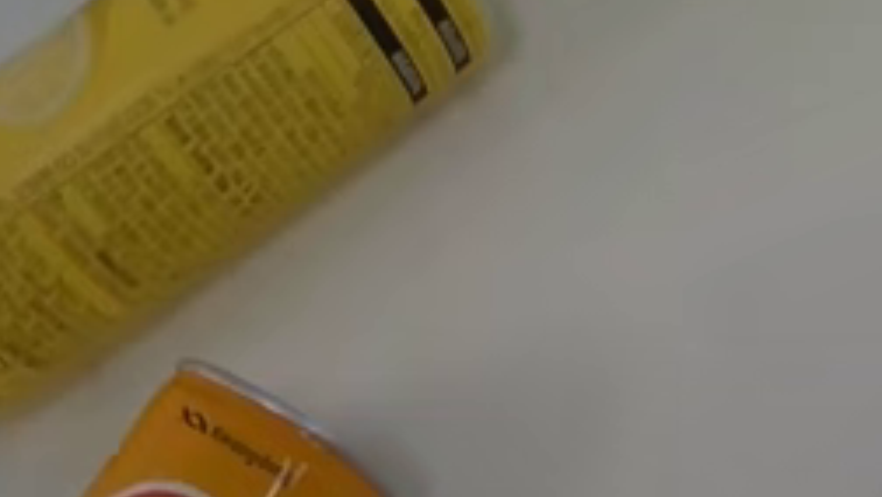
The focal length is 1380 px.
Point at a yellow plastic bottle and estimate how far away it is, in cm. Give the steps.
Pixel: (229, 82)
Edges: (14, 63), (177, 291)
Span in the image = √((177 − 14)² + (291 − 63)²) = 280 px
True span ≈ 6.3 cm
Distance from the camera = focal length × true span / span in the image = 1380 × 6.3 / 280 = 31.1 cm
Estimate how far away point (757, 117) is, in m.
0.319
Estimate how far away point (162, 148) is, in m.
0.302
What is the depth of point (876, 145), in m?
0.305
